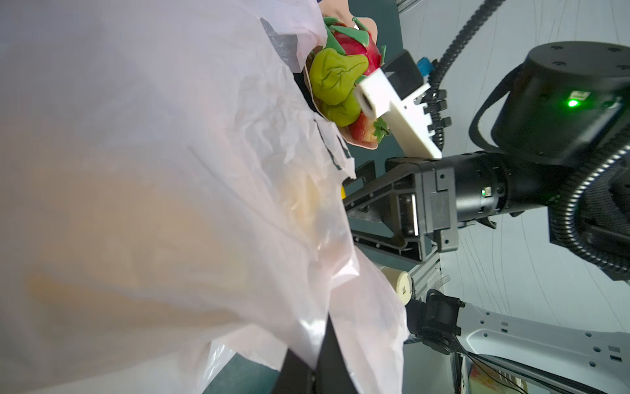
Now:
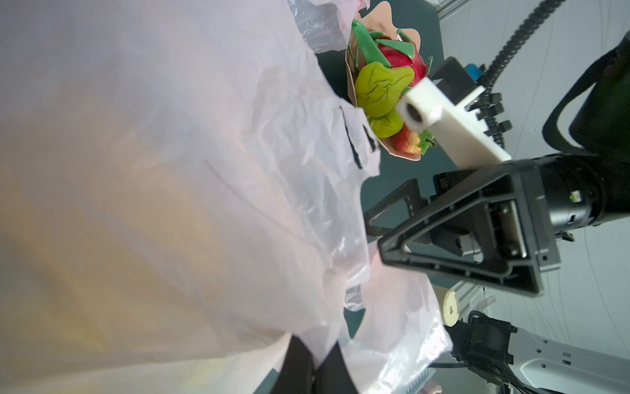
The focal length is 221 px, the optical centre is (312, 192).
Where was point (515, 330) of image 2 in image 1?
[463, 305]
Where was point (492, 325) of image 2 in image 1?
[444, 302]
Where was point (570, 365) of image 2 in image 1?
[507, 333]
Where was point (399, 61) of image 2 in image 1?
[354, 48]
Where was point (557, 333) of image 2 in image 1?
[501, 303]
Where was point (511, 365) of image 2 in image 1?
[458, 337]
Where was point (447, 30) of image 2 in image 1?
[406, 23]
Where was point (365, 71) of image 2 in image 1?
[319, 57]
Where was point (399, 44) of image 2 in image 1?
[354, 31]
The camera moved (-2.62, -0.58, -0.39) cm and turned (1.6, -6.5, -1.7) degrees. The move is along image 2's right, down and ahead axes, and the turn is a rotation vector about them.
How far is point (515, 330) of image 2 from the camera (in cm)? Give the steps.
In image 1: (463, 305)
Lens distortion: small, but non-square pixels can throw off triangulation
Estimated depth ≈ 37.3 cm
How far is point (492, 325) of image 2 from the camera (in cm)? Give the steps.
In image 1: (444, 302)
Lens distortion: small, but non-square pixels can throw off triangulation
Estimated depth ≈ 39.2 cm
